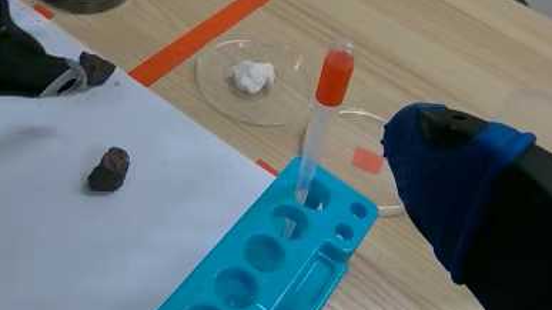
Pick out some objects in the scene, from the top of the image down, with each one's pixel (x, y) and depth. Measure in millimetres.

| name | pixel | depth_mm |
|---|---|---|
| test tube | [338, 63] | 217 |
| dark brown rock | [97, 70] | 386 |
| white cotton ball | [250, 77] | 413 |
| clear petri dish | [287, 99] | 423 |
| clear petri dish | [351, 150] | 400 |
| dark brown rock | [109, 175] | 328 |

